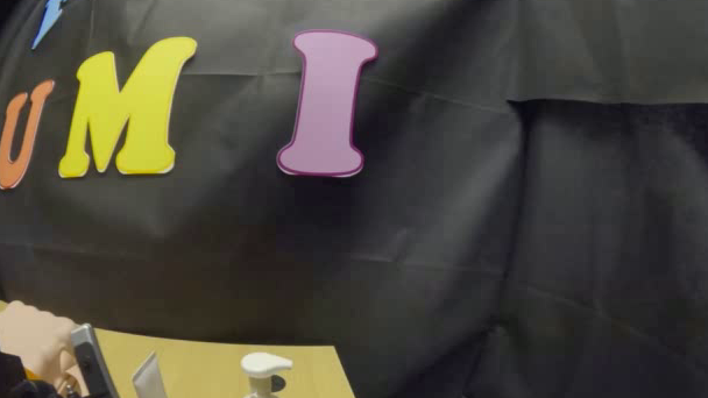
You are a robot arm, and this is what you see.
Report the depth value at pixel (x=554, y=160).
754 mm

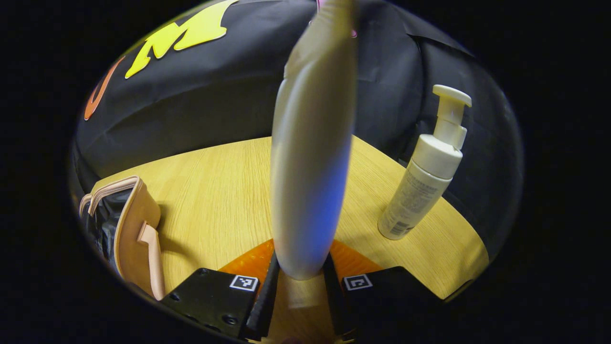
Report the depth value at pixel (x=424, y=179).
91 mm

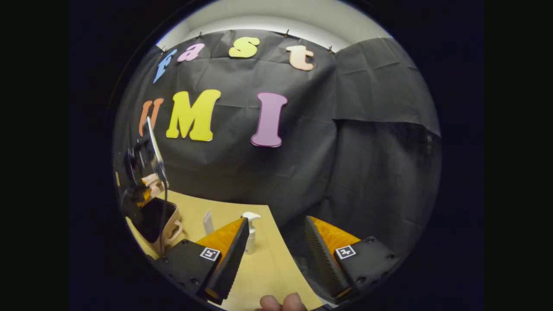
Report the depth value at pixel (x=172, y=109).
626 mm

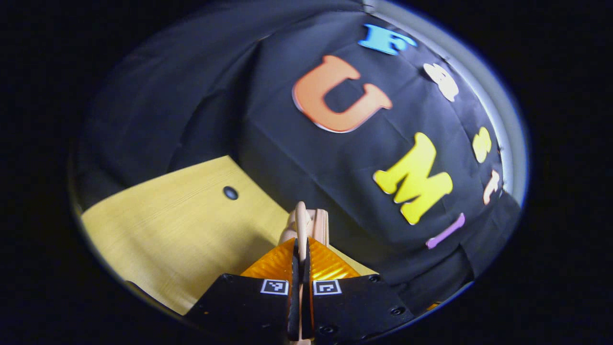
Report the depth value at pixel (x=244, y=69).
390 mm

